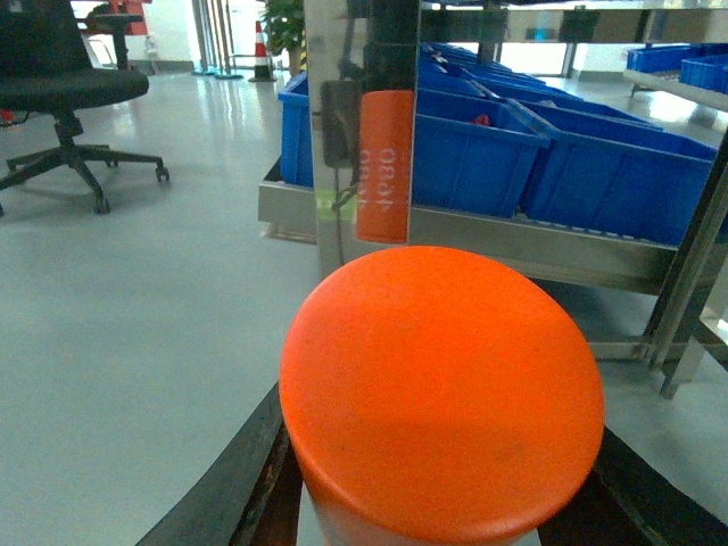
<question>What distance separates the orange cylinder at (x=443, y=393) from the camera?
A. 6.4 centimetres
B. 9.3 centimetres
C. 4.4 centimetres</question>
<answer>A</answer>
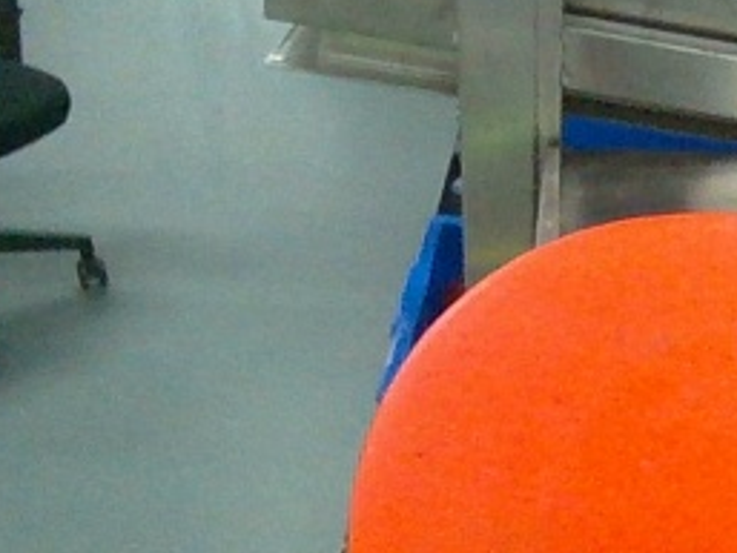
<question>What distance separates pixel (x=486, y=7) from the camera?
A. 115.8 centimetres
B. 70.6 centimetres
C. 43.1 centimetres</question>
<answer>B</answer>
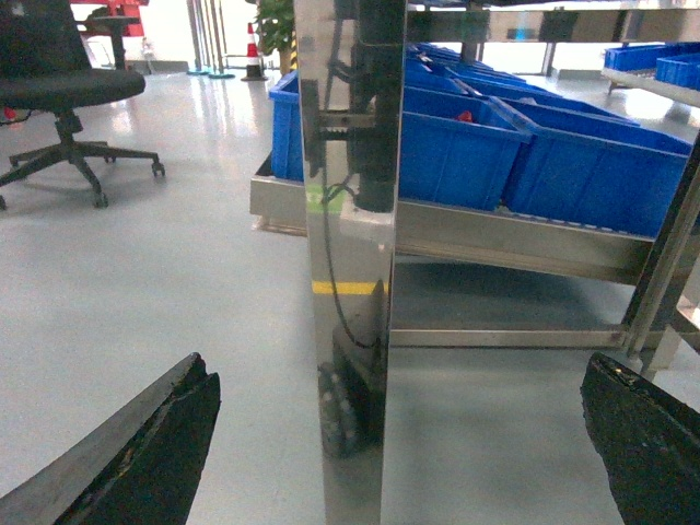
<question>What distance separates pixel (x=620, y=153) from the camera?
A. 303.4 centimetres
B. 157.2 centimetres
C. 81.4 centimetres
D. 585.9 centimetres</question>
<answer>C</answer>
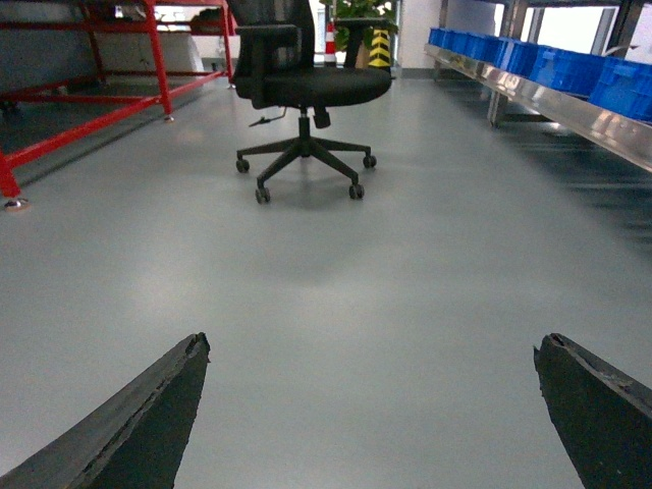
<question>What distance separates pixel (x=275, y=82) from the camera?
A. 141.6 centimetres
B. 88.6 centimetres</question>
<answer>A</answer>
